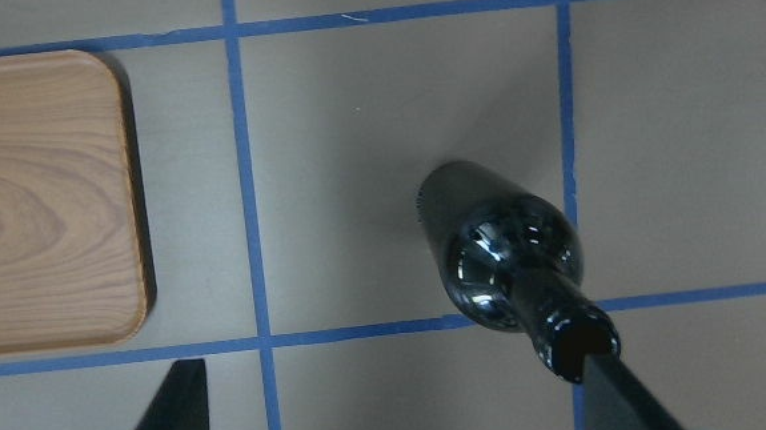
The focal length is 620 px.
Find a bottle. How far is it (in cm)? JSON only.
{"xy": [506, 252], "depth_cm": 29.9}
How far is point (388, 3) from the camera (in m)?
0.45
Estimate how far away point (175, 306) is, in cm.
47.8
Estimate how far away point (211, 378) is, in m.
0.49
